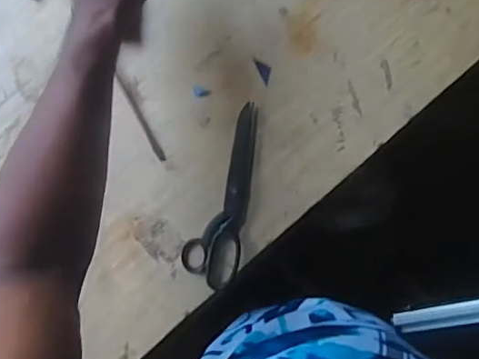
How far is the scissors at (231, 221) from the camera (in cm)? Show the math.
Edge pixels: (258, 110), (189, 273)
Actual size parallel to the image plane ~ 18.6 cm
Size in the image = sqrt((258 - 189)**2 + (273 - 110)**2) = 177 px
Focal length ~ 520 px
Depth = focal length * actual size / size in the image = 520 * 18.6 / 177 = 54.6 cm
